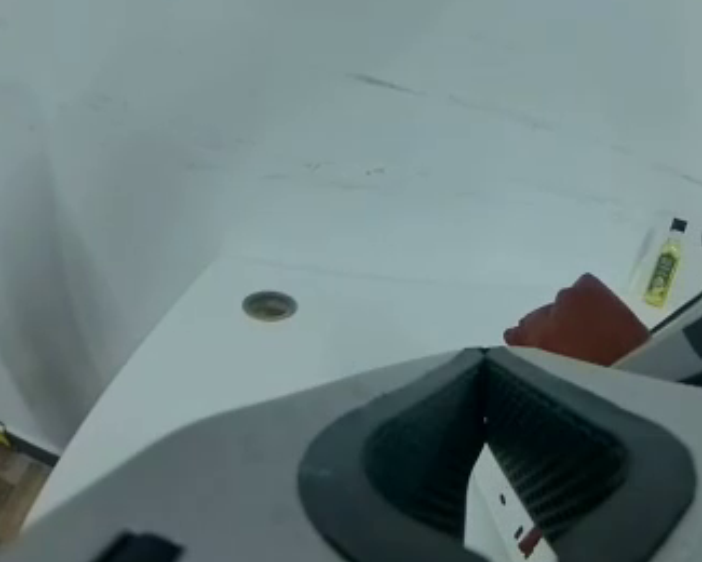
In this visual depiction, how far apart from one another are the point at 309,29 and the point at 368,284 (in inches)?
15.42

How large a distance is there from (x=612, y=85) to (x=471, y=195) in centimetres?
35.0

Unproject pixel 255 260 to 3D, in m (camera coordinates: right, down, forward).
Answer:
(-0.151, -0.029, 0.550)

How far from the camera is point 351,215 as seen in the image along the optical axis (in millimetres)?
513

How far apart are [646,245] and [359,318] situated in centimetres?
64.3

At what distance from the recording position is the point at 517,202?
0.494m

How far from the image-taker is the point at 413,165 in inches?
18.66

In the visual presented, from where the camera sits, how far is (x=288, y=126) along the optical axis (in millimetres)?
457

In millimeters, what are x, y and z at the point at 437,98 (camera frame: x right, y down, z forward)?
(116, -270, 425)

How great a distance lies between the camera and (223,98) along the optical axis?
44.3 cm

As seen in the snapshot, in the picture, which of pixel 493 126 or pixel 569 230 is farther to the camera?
pixel 569 230

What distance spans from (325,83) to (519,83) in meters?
0.308

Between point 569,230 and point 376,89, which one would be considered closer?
point 376,89

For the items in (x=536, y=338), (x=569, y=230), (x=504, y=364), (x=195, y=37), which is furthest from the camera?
(x=569, y=230)

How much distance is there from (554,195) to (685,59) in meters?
0.463

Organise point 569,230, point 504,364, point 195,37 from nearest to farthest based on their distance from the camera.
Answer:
point 504,364 → point 195,37 → point 569,230

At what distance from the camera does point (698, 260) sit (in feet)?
1.814

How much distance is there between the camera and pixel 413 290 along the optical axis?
0.535 m

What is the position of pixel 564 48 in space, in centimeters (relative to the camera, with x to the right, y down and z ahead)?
(33.2, -37.9, 36.4)

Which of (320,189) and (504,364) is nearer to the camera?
(504,364)

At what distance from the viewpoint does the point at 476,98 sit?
420 millimetres

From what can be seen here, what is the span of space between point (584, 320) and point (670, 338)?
5.9 centimetres

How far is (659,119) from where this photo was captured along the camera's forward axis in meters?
0.399
